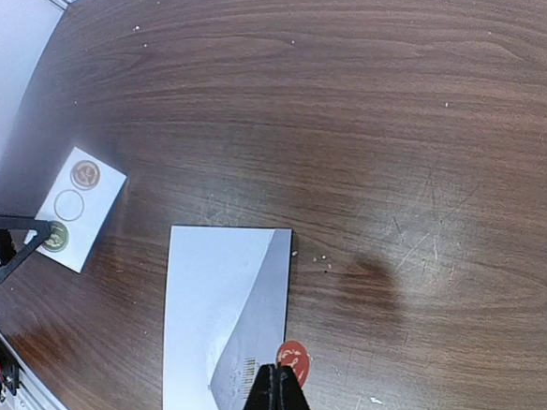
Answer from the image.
### Could you tell me how far apart point (237, 156) and point (122, 297) really are? Reply in plain English.
They're about 7.1 inches apart.

### Next: point (456, 254) or point (10, 249), which is closer to the camera? Reply in plain English.
It's point (456, 254).

### Where along the depth axis is point (237, 156), counting from the camera? Reply in plain English.
I'd say 10.4 inches.

### Compare the depth of point (222, 404) and point (122, 297). Which is farther? Reply in plain English.
The farther one is point (122, 297).

### How far away does point (196, 310) sit from the point where this was shot? Reply in plain English.
Close to 9.8 inches.

### what depth is point (340, 35) at
Reply in plain English.
Approximately 10.0 inches.

